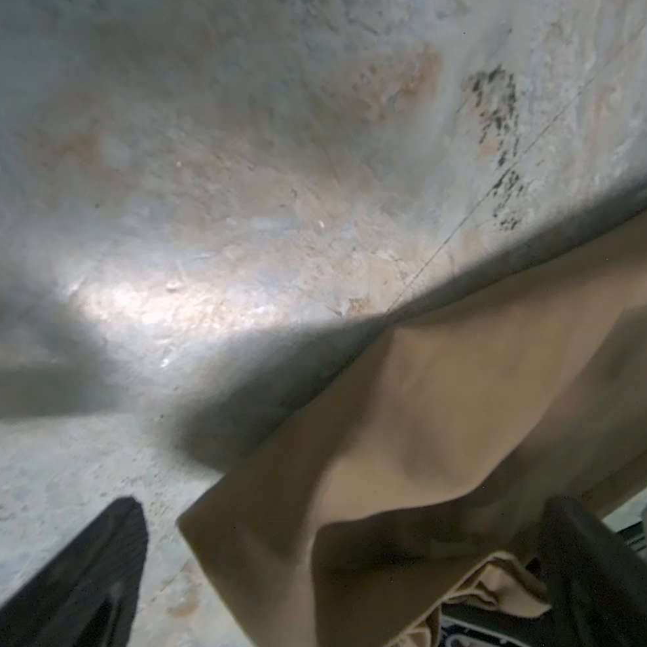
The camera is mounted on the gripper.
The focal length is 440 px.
The tan skirt at (506, 380) is on the left or the right of the end effector? Answer in a sentence.
Answer: In the photo, the tan skirt at (506, 380) is found to the right of the gripper.
Along the approach direction, how far is the tan skirt at (506, 380) past the fingertips, in centimetres? Answer in a sentence.
Answer: Moving straight along its axis, the tool tip reaches the level of the tan skirt at (506, 380) after 5.5 cm.
